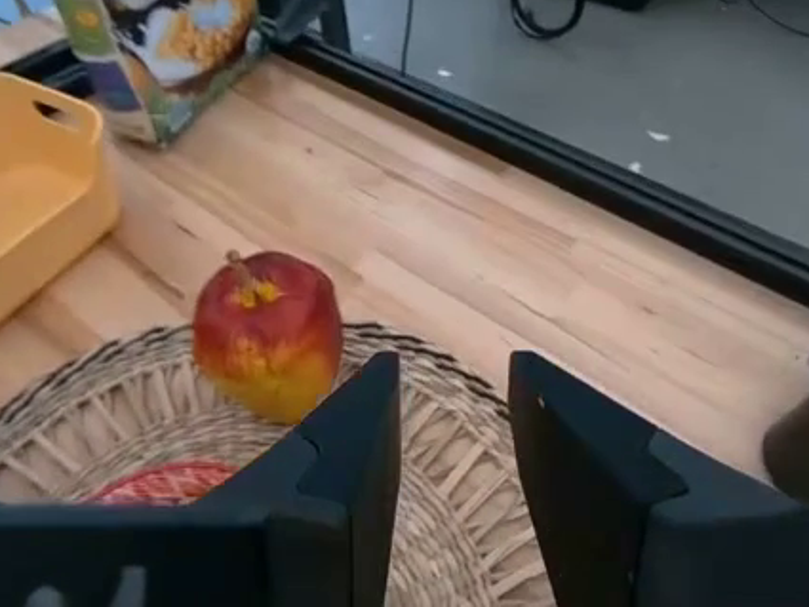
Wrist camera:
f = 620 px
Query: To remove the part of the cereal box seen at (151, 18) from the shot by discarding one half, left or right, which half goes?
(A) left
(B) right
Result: (A)
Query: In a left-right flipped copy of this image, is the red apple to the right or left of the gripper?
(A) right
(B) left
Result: (A)
